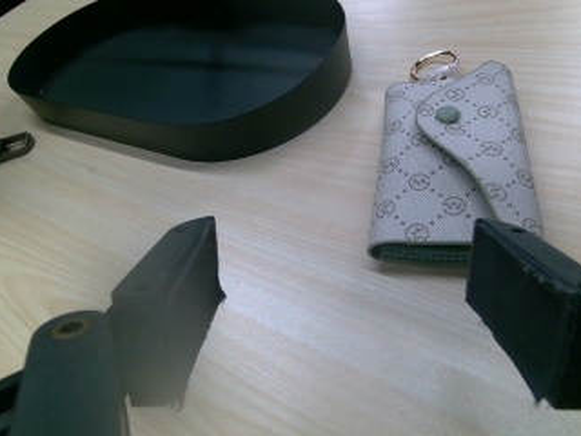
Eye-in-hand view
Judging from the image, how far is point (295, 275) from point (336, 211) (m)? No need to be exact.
0.04
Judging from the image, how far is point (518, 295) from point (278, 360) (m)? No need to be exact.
0.10
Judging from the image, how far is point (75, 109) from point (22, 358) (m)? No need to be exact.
0.16
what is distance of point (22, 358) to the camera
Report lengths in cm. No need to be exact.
19
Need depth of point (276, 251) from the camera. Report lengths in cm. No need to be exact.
19
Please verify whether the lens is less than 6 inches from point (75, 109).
no
